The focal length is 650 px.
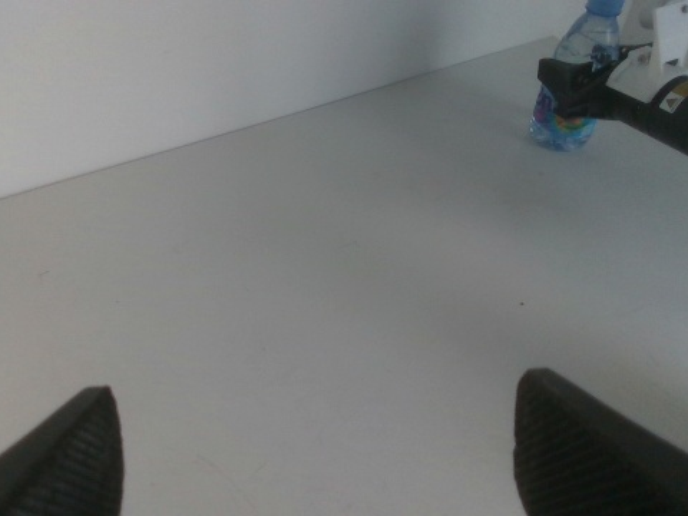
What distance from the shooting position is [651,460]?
3.40 inches

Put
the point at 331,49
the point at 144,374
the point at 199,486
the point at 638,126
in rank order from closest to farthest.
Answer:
the point at 199,486 < the point at 144,374 < the point at 638,126 < the point at 331,49

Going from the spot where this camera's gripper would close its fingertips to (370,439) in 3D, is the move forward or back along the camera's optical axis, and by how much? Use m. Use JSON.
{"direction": "forward", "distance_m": 0.344}

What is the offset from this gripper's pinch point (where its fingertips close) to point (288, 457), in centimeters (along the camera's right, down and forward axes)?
(-3.5, 10.8, 33.0)

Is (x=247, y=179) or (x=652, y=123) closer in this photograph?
(x=652, y=123)

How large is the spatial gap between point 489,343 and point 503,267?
8.9 centimetres

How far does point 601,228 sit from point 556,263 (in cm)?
7.0

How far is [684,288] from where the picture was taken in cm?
58.5

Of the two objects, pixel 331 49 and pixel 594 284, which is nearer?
pixel 594 284

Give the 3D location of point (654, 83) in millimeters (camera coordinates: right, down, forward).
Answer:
(268, -151, 584)

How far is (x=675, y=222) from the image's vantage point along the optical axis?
2.112 feet

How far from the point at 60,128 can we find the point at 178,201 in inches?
5.05

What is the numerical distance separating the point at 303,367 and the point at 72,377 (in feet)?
0.57

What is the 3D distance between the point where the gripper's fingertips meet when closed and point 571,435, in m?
0.04

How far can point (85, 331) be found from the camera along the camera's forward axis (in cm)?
51.3

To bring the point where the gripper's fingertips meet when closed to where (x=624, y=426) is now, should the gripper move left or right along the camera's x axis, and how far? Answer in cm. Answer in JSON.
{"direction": "right", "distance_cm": 4.4}

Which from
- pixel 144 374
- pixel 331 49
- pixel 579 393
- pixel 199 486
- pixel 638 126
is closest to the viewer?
pixel 579 393

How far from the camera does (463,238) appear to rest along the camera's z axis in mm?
616

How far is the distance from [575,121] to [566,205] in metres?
0.09

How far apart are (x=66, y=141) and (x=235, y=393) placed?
12.36 inches

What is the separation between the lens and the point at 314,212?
24.79 inches

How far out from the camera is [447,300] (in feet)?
1.84

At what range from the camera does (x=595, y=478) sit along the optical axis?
3.70 inches

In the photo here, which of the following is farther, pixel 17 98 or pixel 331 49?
pixel 331 49

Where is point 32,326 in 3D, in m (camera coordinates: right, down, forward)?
(-0.252, 0.055, 0.513)

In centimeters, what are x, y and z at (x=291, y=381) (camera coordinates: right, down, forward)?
(-4.0, 9.4, 49.3)

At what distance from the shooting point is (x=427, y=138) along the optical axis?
0.72 meters
